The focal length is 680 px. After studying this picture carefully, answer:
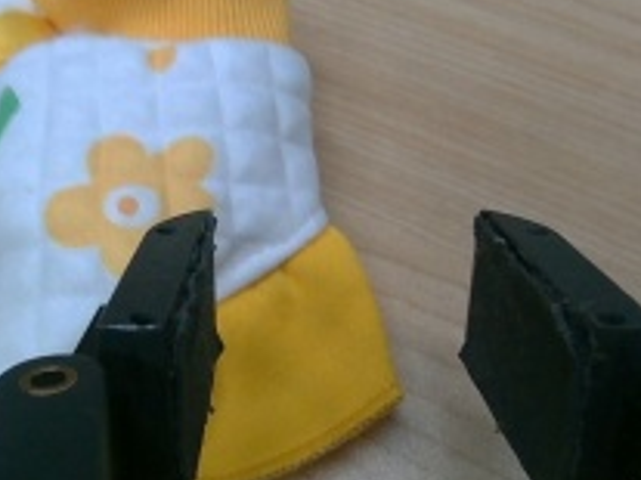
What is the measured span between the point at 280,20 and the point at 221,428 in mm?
95

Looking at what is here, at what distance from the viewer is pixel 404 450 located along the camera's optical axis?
0.121 meters

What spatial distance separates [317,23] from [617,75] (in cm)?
7.6

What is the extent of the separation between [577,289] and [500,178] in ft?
0.250

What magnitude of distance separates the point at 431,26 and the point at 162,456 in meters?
0.138

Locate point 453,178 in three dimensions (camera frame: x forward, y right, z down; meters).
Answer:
(0.150, 0.029, -0.014)

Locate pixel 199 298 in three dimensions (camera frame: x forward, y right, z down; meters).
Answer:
(0.085, -0.015, 0.007)

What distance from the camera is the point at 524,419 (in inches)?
3.29

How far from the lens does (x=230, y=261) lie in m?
0.124

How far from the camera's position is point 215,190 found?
134 mm

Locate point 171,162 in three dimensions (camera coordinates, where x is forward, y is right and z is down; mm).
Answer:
(139, -31, -16)

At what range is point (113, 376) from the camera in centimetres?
7.1

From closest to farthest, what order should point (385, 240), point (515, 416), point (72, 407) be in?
point (72, 407), point (515, 416), point (385, 240)

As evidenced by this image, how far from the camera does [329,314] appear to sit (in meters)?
0.131

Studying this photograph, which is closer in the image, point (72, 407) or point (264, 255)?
point (72, 407)

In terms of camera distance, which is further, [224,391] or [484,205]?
[484,205]

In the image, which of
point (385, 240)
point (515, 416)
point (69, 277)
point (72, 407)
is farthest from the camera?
point (385, 240)

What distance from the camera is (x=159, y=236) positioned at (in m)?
0.091

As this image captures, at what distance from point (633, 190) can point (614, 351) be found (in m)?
0.089

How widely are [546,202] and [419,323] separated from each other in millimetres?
40

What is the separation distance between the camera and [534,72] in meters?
0.166

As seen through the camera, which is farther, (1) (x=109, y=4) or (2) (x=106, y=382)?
(1) (x=109, y=4)

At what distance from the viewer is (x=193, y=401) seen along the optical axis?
8.0cm
